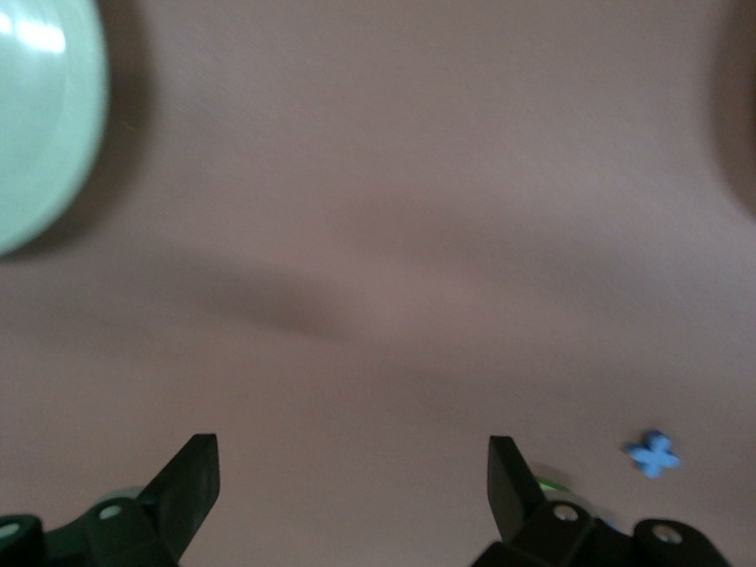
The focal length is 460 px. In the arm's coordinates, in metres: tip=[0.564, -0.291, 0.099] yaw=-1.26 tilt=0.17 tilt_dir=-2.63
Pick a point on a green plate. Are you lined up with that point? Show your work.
Green plate: pixel (53, 62)
Where the gripper would land: (357, 350)
Gap right in the image ~ -0.136 m
Gap up in the image ~ 0.153 m
Image right, in the arm's axes = (cos(yaw), sin(yaw)) = (cos(-1.26), sin(-1.26)) = (0.306, -0.952)
Image up, in the arm's axes = (-sin(yaw), cos(yaw)) = (0.952, 0.306)
Move = gap right * image right + gap up * image up = -0.136 * (0.306, -0.952) + 0.153 * (0.952, 0.306) = (0.104, 0.176) m
New position = tip + move = (0.564, -0.291) + (0.104, 0.176) = (0.668, -0.115) m
Distance to move = sqrt(0.104**2 + 0.176**2) = 0.204 m
Lined up (within 0.02 m)? 0.204 >= 0.02, so no
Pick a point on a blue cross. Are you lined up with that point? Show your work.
Blue cross: pixel (652, 455)
Where the gripper would land: (357, 350)
Gap right in the image ~ 0.184 m
Gap up in the image ~ -0.075 m
Image right, in the arm's axes = (cos(yaw), sin(yaw)) = (cos(-1.26), sin(-1.26)) = (0.306, -0.952)
Image up, in the arm's axes = (-sin(yaw), cos(yaw)) = (0.952, 0.306)
Move = gap right * image right + gap up * image up = 0.184 * (0.306, -0.952) + (-0.075) * (0.952, 0.306) = (-0.015, -0.198) m
New position = tip + move = (0.564, -0.291) + (-0.015, -0.198) = (0.549, -0.489) m
Distance to move = sqrt((-0.015)**2 + (-0.198)**2) = 0.199 m
Lined up (within 0.02 m)? 0.199 >= 0.02, so no
